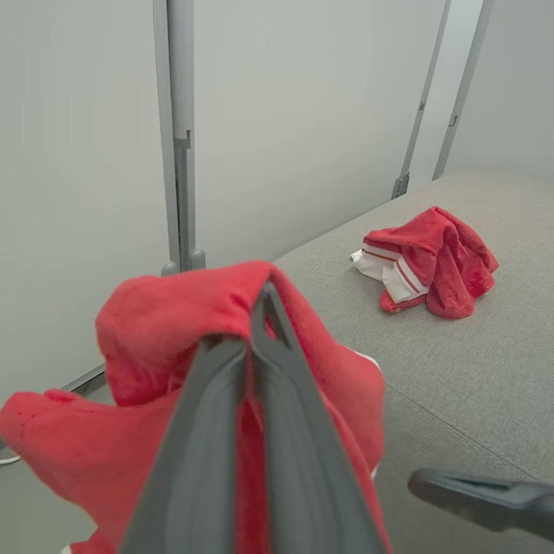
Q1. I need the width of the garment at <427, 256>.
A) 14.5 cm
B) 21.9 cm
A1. A

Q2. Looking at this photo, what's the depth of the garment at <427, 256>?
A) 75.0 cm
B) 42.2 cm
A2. B

